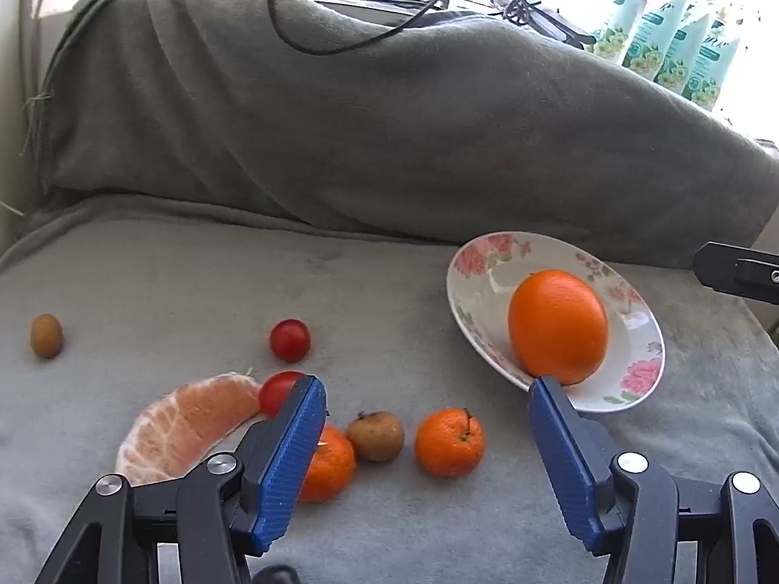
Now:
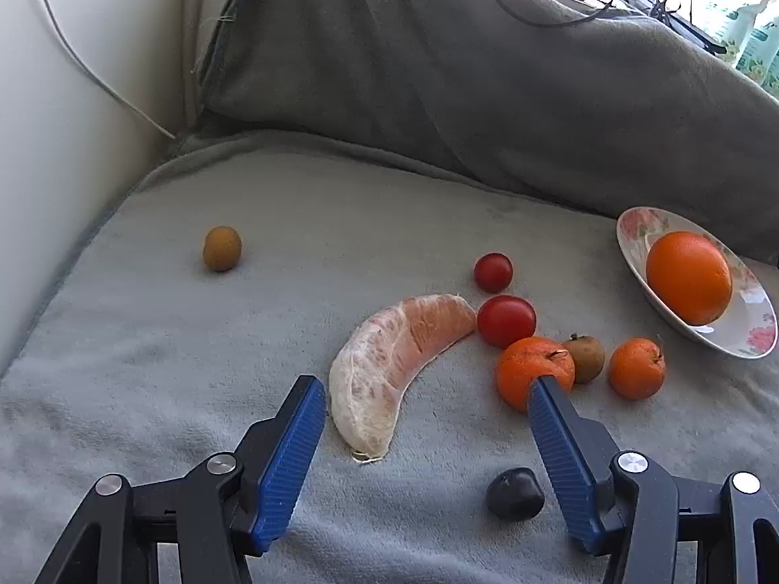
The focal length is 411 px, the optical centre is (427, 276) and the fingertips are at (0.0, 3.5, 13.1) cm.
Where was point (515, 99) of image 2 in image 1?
[325, 135]
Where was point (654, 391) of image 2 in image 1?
[470, 467]
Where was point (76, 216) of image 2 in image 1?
out of view
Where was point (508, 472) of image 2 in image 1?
[264, 571]
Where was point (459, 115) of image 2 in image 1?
[271, 159]
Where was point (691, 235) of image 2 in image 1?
[546, 272]
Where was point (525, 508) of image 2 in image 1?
out of view
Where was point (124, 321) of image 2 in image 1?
out of view
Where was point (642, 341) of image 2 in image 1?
[448, 415]
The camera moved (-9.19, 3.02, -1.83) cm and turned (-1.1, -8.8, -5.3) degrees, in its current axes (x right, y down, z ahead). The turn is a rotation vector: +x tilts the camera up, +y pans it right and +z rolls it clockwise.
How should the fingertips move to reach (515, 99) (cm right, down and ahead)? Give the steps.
Match in image 1: (325, 135)
Lens distortion: too large to triangulate
Depth by eye ~ 30.5 cm
Right of the camera ~ 7.1 cm
Down from the camera ~ -14.3 cm
From the fingertips = (right, down, depth) - fingertips = (7.1, -14.3, 30.5) - (0.0, 3.5, 13.1) = (7.1, -17.8, 17.4) cm
Would the fingertips close on that exact spot? no
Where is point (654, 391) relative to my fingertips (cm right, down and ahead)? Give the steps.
Match in image 1: (470, 467)
Lens distortion: too large to triangulate
Depth by eye ~ 20.6 cm
Right of the camera ~ 13.2 cm
Down from the camera ~ 6.7 cm
From the fingertips = (right, down, depth) - fingertips = (13.2, 6.7, 20.6) - (0.0, 3.5, 13.1) = (13.2, 3.2, 7.5) cm
Would the fingertips close on that exact spot? no
